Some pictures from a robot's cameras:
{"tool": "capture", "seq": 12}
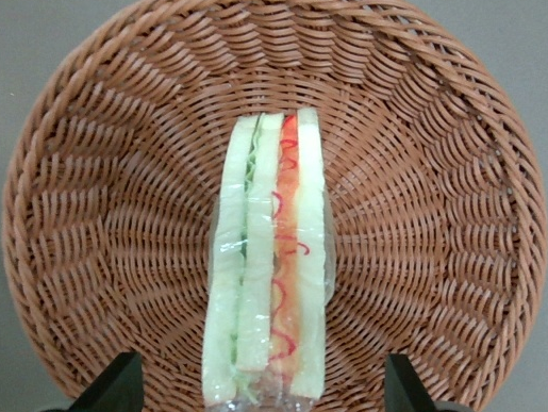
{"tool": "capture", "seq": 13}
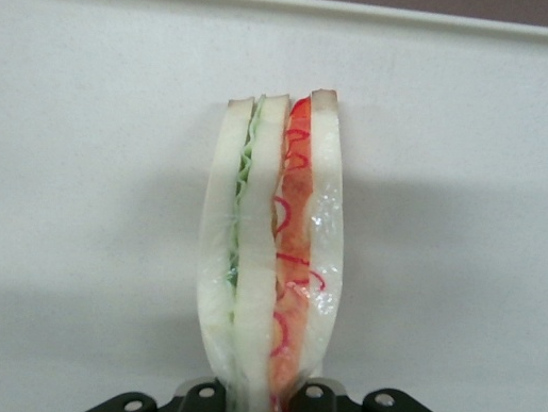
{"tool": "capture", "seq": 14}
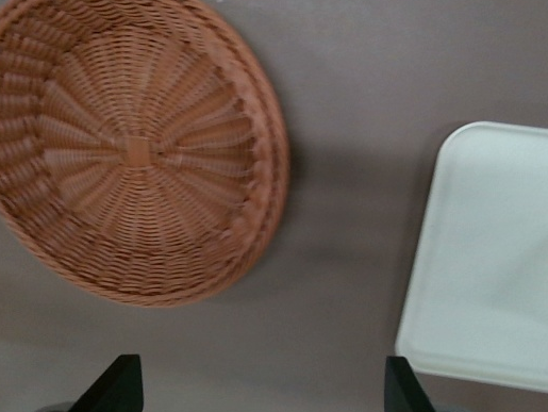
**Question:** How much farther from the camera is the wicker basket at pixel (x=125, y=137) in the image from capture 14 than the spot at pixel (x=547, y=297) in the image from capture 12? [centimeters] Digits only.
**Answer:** 13.9

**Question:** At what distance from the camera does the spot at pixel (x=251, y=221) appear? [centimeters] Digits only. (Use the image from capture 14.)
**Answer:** 38.2

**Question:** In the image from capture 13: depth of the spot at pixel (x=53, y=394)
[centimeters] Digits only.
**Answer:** 22.6

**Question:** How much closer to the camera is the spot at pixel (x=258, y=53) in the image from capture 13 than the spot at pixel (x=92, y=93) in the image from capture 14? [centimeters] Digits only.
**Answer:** 21.0

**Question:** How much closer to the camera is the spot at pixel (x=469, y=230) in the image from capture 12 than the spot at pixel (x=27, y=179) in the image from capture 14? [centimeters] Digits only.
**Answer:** 18.4

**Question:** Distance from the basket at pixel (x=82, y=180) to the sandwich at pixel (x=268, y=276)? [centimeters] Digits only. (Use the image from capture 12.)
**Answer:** 14.1

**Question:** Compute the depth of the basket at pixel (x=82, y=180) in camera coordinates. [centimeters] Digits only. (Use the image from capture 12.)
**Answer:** 24.9

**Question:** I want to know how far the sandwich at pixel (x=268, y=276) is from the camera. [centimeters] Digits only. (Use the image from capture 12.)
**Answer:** 17.2

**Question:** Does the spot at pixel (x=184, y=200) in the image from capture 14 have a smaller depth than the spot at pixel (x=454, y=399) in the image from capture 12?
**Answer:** No.

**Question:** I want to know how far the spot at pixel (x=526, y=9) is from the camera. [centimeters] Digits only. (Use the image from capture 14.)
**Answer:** 32.8

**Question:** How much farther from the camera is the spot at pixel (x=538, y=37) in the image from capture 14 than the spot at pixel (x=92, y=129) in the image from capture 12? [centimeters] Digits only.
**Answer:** 9.5

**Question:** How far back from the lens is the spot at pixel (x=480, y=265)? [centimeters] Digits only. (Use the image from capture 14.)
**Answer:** 39.2

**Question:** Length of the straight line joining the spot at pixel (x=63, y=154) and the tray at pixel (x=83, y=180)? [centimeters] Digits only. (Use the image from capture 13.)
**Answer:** 1.4

